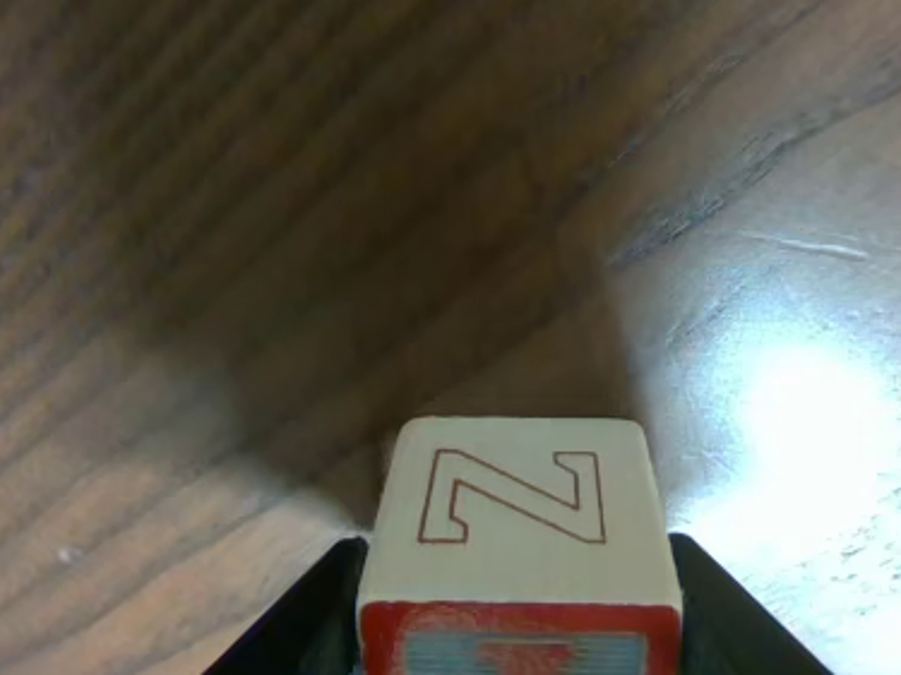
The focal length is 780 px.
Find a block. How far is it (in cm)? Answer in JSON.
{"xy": [520, 599], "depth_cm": 7.2}
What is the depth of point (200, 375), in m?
0.097
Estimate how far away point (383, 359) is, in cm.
9.5
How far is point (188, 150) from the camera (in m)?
0.085
